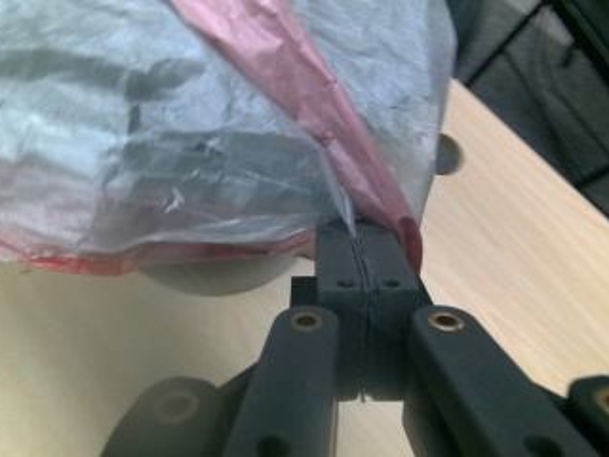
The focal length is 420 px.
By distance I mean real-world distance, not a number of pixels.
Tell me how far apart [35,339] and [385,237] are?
1.083 feet

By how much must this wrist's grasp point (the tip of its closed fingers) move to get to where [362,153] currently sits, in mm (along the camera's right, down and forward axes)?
(5, -27, 1)

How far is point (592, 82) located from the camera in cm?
134.2

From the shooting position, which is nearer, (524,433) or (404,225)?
(524,433)

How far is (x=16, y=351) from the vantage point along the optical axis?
12.79 inches

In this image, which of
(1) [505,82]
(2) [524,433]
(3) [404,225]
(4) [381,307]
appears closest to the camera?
(2) [524,433]

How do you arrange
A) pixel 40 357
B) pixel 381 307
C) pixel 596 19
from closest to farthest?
pixel 381 307
pixel 40 357
pixel 596 19

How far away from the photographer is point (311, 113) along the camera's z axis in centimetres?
11.8

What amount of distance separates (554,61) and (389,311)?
162.1 centimetres

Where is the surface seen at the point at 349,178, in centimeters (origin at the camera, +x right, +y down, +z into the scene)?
(1.3, -1.5, 12.0)

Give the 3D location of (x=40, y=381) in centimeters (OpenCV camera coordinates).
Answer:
(-20.2, 11.8, 32.0)

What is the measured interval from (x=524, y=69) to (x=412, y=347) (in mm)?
1543

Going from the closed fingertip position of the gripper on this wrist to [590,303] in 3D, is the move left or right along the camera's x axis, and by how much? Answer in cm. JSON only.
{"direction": "right", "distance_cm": 26.0}

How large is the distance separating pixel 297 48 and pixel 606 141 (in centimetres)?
151.6

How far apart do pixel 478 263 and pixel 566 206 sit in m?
0.12

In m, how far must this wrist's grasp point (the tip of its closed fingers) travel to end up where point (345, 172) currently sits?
0.02

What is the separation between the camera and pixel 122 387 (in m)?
0.32

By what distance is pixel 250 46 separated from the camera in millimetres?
118

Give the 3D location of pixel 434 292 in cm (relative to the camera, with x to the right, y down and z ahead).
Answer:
(11.8, 5.8, 37.1)

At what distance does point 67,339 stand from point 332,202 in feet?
0.97

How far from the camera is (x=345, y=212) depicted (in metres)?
0.12

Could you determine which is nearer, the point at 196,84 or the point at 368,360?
the point at 368,360

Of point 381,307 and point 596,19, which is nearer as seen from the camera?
point 381,307

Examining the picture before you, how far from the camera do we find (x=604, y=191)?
1211 mm

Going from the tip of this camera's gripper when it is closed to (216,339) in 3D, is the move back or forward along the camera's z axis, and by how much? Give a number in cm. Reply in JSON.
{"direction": "forward", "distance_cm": 22.8}

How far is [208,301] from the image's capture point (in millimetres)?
350

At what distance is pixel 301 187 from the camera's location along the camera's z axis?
5.04 inches
